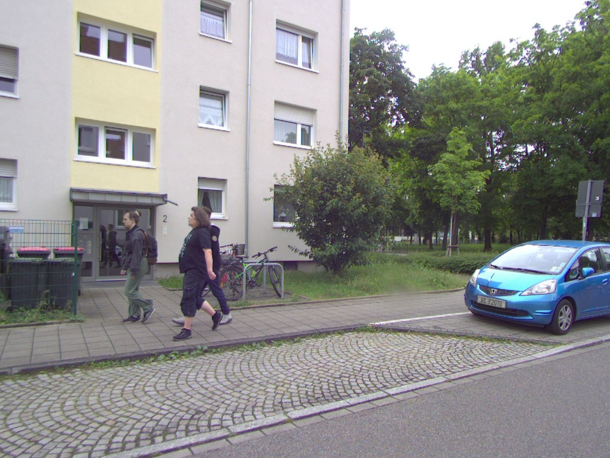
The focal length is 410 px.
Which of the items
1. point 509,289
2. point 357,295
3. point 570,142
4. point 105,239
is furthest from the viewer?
point 570,142

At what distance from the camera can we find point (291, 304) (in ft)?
27.1

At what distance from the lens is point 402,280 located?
35.3 ft

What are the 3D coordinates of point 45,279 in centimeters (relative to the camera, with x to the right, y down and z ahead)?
(-417, 78, 642)

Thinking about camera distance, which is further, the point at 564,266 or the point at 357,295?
the point at 357,295

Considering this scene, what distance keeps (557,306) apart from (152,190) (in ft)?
33.8

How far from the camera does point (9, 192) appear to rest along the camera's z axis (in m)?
10.2

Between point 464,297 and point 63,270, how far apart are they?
7.07 metres

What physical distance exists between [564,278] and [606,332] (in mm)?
1159

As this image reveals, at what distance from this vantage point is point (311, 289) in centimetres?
992

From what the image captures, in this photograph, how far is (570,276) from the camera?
23.6ft

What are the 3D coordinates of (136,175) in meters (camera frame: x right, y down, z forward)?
(-4.88, -1.49, 11.65)

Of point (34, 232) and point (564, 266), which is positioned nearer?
point (564, 266)

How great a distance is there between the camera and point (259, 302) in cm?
810

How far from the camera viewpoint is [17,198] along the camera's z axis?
10.1m

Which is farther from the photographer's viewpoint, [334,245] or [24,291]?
[334,245]

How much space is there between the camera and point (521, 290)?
22.6 feet

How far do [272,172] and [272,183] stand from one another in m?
2.18

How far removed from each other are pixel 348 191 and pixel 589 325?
565 centimetres

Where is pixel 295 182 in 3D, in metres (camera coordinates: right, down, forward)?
(-0.26, -1.21, 11.13)

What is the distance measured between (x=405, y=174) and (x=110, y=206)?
3575 centimetres

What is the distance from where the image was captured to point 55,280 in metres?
6.59

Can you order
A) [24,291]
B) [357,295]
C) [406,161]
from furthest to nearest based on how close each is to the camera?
[406,161]
[357,295]
[24,291]
